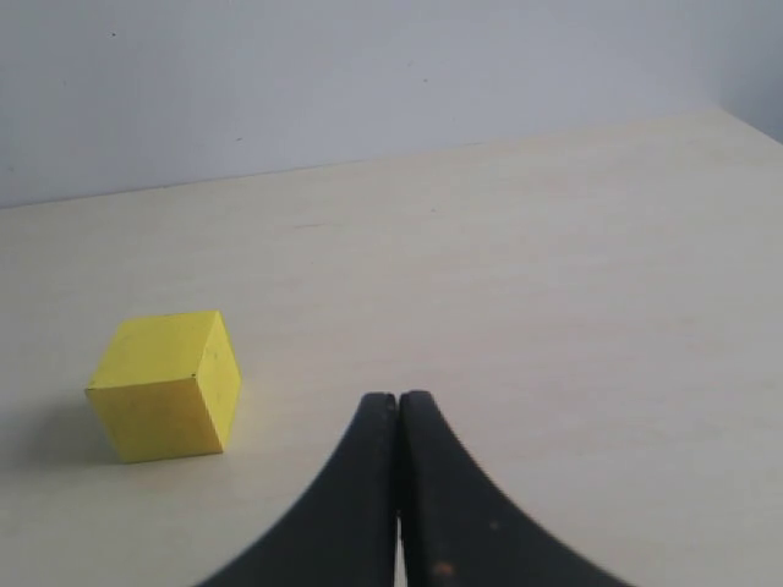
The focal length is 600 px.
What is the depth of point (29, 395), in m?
0.394
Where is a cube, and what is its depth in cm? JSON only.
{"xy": [165, 385], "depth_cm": 30.7}
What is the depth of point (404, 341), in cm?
39.4
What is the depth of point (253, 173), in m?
0.662
